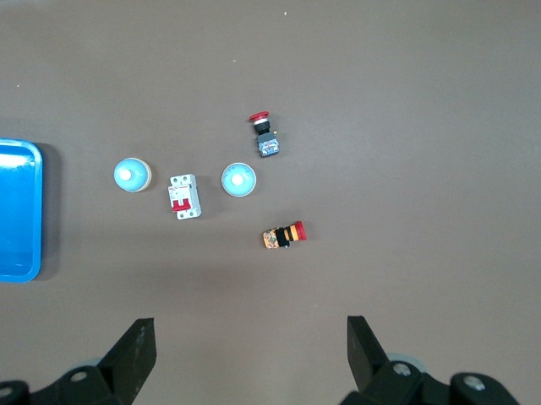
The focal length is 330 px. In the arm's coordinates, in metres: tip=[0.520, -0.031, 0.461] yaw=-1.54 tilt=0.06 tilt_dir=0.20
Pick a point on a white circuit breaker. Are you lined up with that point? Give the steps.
White circuit breaker: pixel (183, 196)
Going straight down, the gripper lands at: (267, 220)
Error right in the picture ≈ -0.142 m
Error up in the picture ≈ 0.050 m
Picture right, in the arm's axes = (cos(yaw), sin(yaw)) = (cos(-1.54), sin(-1.54)) = (0.031, -1.000)
Picture up, in the arm's axes = (-sin(yaw), cos(yaw)) = (1.000, 0.031)
Move = error right × picture right + error up × picture up = -0.142 × (0.031, -1.000) + 0.050 × (1.000, 0.031) = (0.046, 0.144) m
New position = tip + move = (0.520, -0.031) + (0.046, 0.144) = (0.566, 0.113) m
Length of the move = √(0.046² + 0.144²) = 0.151 m
Lined up (within 0.02 m)? 0.151 ≥ 0.02, so no
